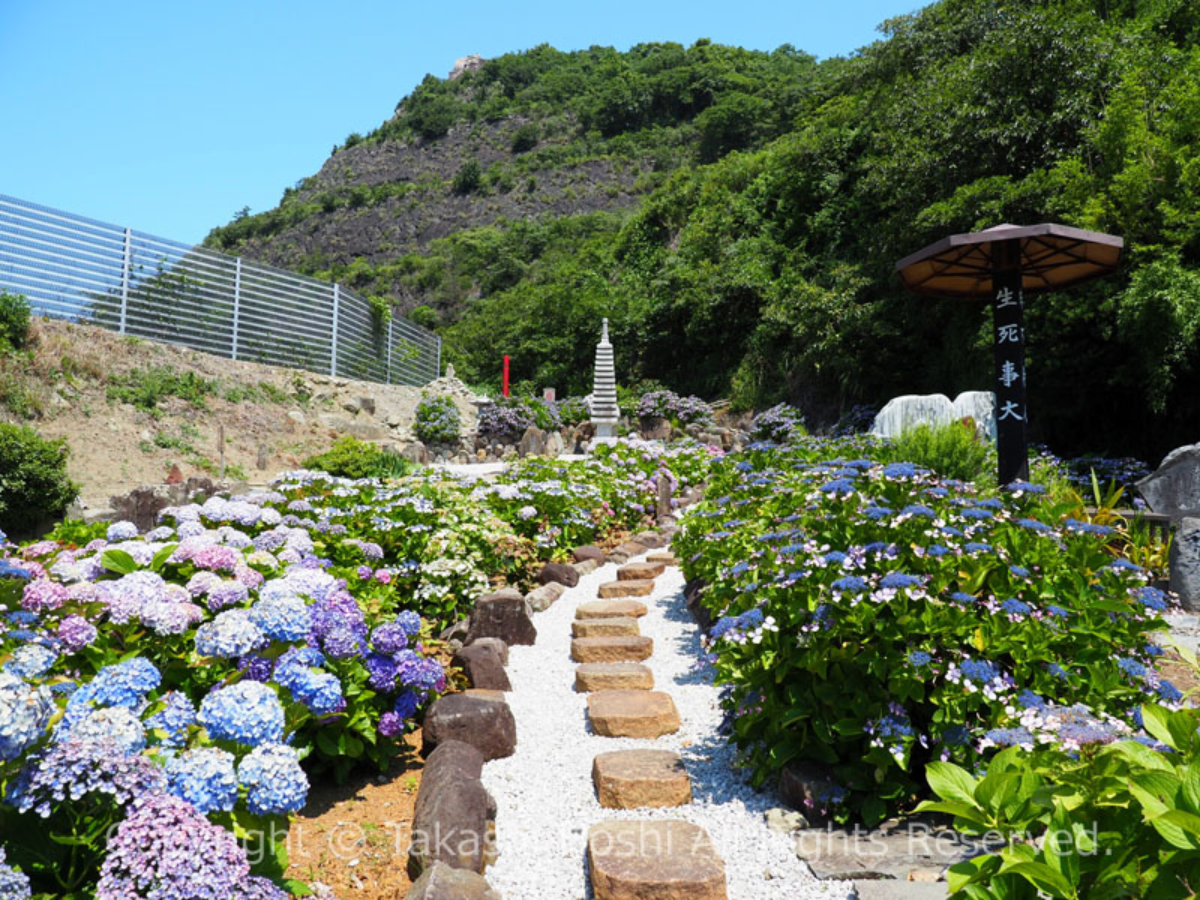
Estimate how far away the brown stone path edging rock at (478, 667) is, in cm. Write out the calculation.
Edges: (455, 663), (504, 664)
Physical span: about 25.1 cm
Apparent span = sqrt((504 - 455)^2 + (664 - 663)^2) = 49 px
Focal length: about 760 px
Depth = focal length * physical span / apparent span = 760 * 25.1 / 49 = 389.3 cm
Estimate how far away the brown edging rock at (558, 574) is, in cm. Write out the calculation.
Edges: (539, 573), (579, 577)
Physical span: about 33.1 cm
Apparent span = sqrt((579 - 539)^2 + (577 - 573)^2) = 40 px
Depth = focal length * physical span / apparent span = 760 * 33.1 / 40 = 628.9 cm
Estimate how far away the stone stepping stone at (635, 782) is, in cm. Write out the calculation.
Edges: (592, 781), (688, 775)
Physical span: about 36.8 cm
Apparent span = sqrt((688 - 592)^2 + (781 - 775)^2) = 96 px
Depth = focal length * physical span / apparent span = 760 * 36.8 / 96 = 291.3 cm
